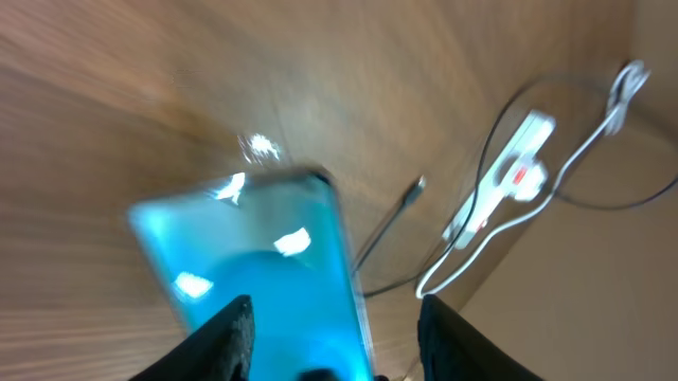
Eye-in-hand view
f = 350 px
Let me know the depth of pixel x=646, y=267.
66.0 cm.
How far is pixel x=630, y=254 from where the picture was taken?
67.9 cm.
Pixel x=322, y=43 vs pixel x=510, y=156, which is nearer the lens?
Pixel x=322, y=43.
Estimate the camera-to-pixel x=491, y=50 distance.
31.2 cm.
